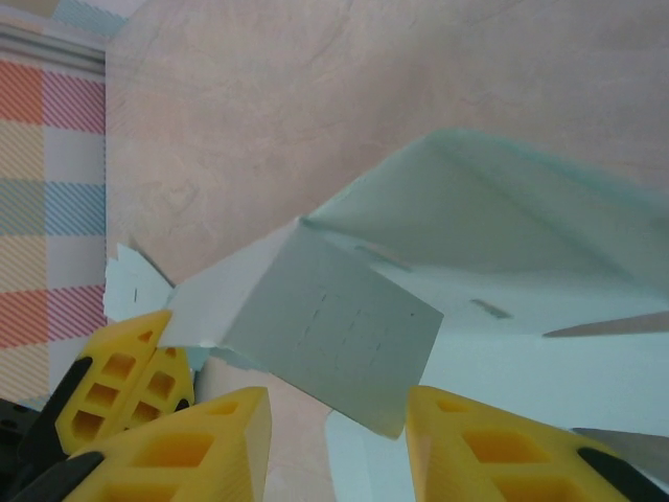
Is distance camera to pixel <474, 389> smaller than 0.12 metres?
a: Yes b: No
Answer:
b: No
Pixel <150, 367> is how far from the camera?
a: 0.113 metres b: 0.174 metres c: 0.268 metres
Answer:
b: 0.174 metres
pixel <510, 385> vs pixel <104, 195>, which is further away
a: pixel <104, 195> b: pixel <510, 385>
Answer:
a: pixel <104, 195>
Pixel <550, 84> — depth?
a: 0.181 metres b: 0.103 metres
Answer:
a: 0.181 metres
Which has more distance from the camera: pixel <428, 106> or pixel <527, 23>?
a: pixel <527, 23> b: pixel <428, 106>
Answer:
b: pixel <428, 106>
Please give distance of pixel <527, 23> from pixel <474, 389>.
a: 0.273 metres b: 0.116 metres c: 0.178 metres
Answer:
c: 0.178 metres
